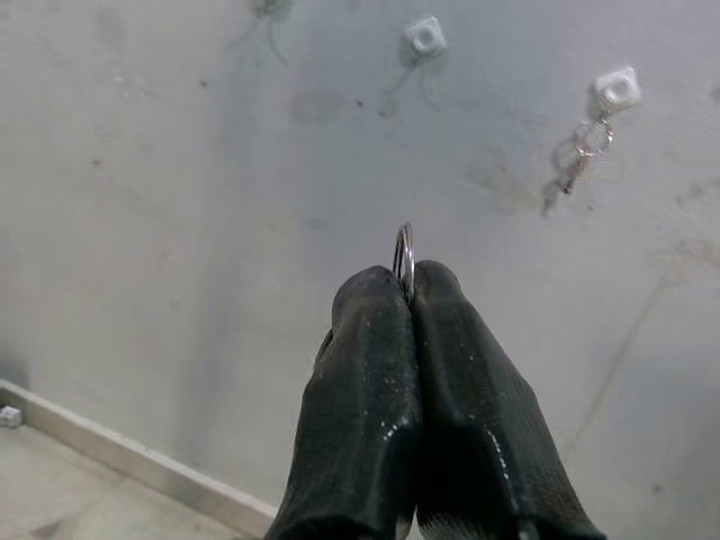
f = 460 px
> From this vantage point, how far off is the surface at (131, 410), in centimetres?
88.6 cm.
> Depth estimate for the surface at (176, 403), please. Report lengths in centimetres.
85.6 cm.
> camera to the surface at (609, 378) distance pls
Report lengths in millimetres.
634 mm.
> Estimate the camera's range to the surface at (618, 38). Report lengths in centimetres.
52.1 cm.
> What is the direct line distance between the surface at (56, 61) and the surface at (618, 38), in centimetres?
88.8 cm.
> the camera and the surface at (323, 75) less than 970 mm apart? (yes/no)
Yes.
